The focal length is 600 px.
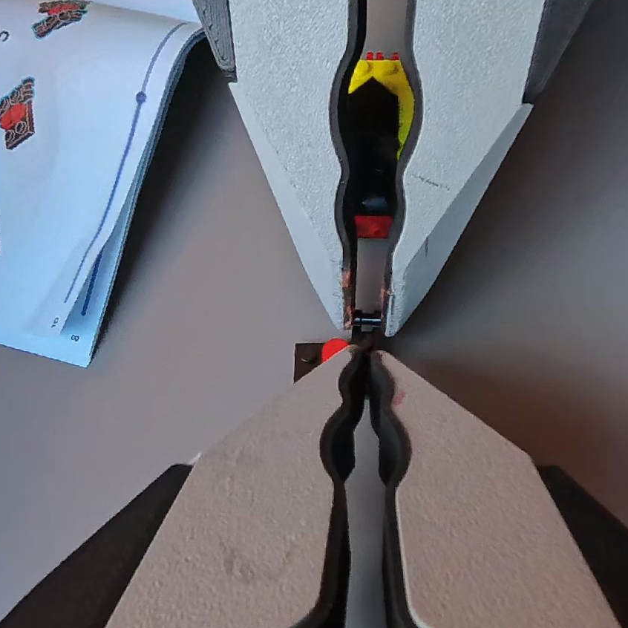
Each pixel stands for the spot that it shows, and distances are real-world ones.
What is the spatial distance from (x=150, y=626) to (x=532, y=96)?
0.388 ft

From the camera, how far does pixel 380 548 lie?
14.4 centimetres

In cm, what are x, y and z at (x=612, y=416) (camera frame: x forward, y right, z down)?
(15.3, 8.1, 2.9)

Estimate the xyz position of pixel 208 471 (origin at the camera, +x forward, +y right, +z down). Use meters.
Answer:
(0.093, -0.016, 0.026)

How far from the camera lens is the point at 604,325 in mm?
165

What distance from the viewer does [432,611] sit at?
6.6 cm

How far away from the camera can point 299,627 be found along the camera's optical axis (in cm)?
6.5

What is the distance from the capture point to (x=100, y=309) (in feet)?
0.594

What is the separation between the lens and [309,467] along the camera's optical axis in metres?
0.092

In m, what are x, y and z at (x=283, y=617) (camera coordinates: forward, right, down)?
(0.067, -0.004, 0.037)

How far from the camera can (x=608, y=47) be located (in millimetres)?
212

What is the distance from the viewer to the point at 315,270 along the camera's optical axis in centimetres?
15.5

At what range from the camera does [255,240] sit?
0.630ft
